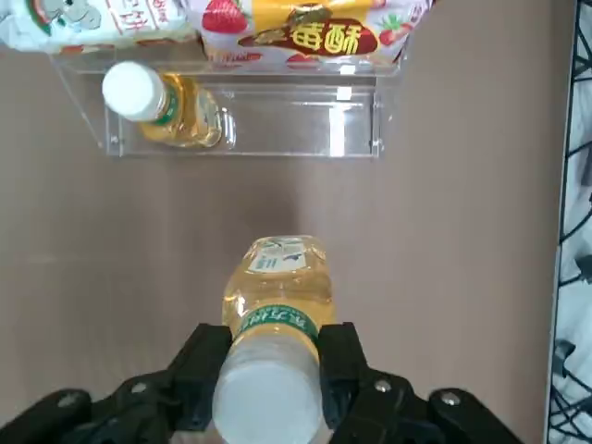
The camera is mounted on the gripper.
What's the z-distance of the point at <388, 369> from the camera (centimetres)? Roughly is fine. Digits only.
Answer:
46
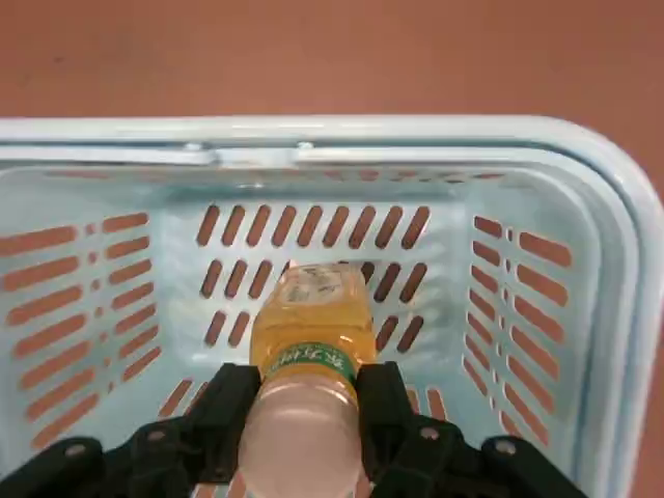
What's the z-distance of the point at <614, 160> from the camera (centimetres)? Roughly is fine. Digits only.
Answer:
14
